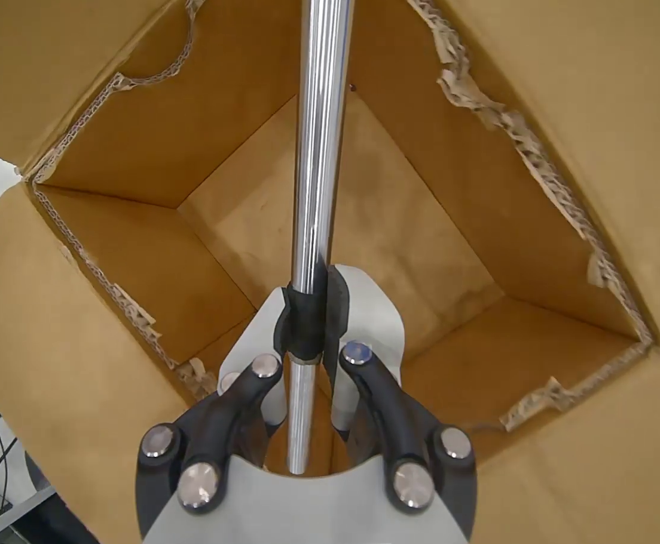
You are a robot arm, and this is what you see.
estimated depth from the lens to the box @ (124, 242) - 20.4 centimetres
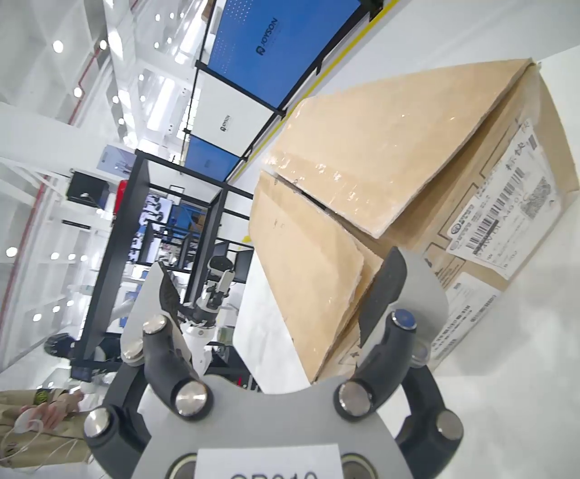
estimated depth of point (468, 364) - 21.5 centimetres
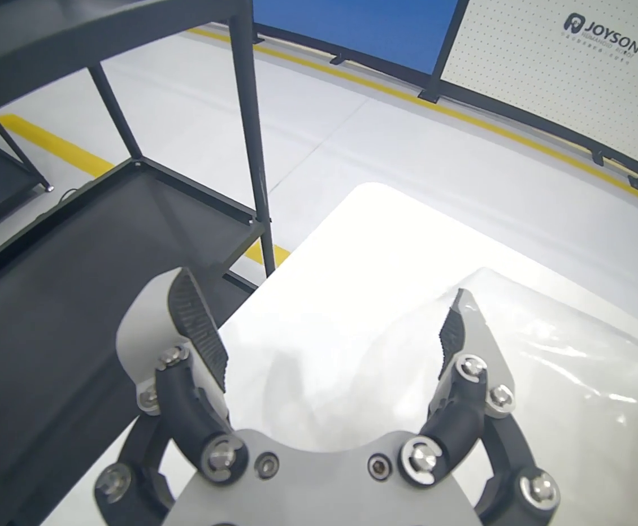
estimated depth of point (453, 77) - 172.0 centimetres
